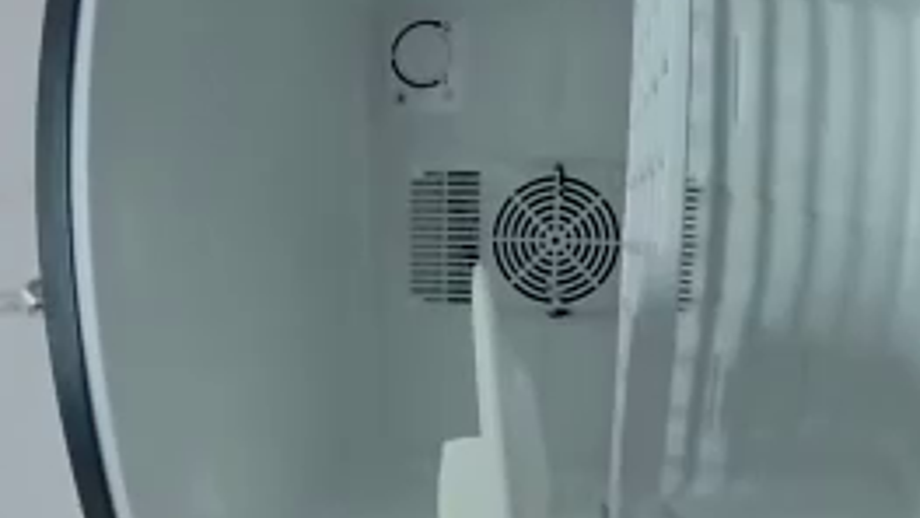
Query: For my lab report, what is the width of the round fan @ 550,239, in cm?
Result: Approx. 8.7cm
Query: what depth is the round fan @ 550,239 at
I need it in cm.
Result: Approx. 36.2cm
